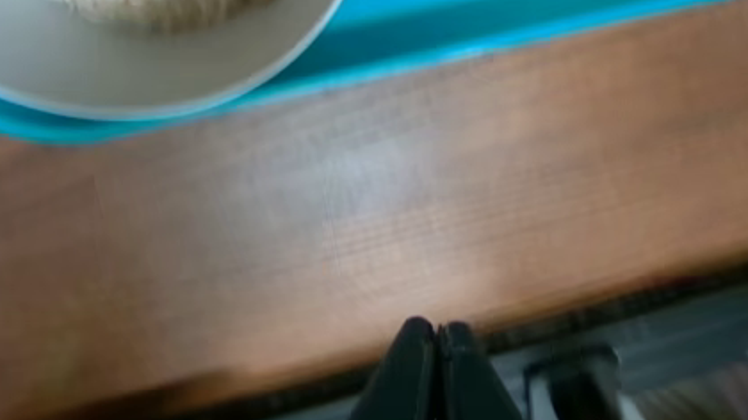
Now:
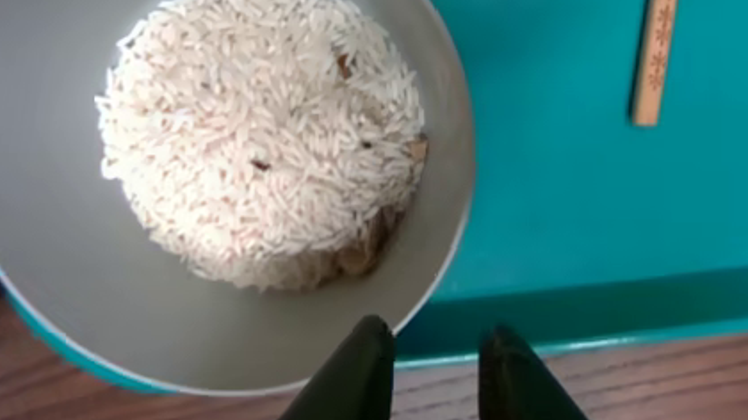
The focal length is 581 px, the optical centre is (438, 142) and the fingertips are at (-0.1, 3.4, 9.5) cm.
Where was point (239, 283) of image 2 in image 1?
[141, 26]
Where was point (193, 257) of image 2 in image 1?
[82, 2]
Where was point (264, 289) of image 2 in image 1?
[169, 29]
